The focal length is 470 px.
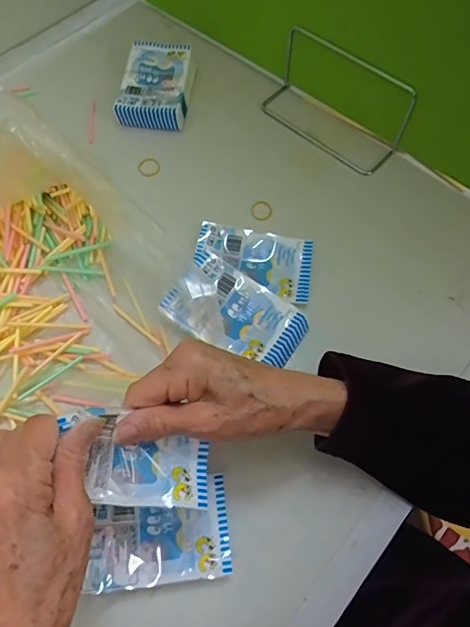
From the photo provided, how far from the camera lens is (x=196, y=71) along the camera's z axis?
20.79 inches

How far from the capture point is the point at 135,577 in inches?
12.16

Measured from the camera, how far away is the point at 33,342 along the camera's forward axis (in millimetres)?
387

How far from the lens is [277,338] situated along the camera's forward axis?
0.382 m

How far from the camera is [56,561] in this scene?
0.215m

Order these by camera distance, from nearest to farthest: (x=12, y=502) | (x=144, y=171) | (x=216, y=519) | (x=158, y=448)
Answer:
(x=12, y=502) → (x=158, y=448) → (x=216, y=519) → (x=144, y=171)

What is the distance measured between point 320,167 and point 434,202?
0.418 ft

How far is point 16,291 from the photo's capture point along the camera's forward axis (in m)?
0.410

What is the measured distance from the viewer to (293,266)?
426mm

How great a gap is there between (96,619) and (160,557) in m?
0.056

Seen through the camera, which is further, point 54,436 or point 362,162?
point 362,162

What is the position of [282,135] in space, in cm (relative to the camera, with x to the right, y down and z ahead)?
(5.2, -19.3, 50.6)

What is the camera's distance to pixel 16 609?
200 millimetres

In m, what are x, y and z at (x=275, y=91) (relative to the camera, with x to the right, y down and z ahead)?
(0.045, -0.250, 0.527)

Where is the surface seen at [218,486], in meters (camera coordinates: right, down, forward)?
(-0.012, 0.126, 0.340)

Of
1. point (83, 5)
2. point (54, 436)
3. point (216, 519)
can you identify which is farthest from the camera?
point (83, 5)

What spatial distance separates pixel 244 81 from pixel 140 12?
199 mm

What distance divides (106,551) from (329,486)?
0.164 metres

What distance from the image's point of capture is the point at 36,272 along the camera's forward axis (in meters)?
0.412

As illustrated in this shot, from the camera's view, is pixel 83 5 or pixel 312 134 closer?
pixel 312 134

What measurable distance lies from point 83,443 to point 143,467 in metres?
0.049

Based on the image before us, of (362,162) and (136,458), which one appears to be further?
(362,162)
